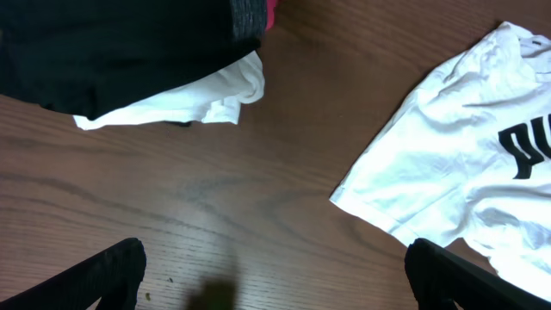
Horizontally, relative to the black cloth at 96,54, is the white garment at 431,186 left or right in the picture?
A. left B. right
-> B. right
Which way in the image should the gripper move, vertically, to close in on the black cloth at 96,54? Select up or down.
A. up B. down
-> A. up
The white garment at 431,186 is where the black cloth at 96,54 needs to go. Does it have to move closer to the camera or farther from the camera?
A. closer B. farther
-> B. farther
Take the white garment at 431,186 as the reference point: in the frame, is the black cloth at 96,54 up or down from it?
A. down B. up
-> B. up
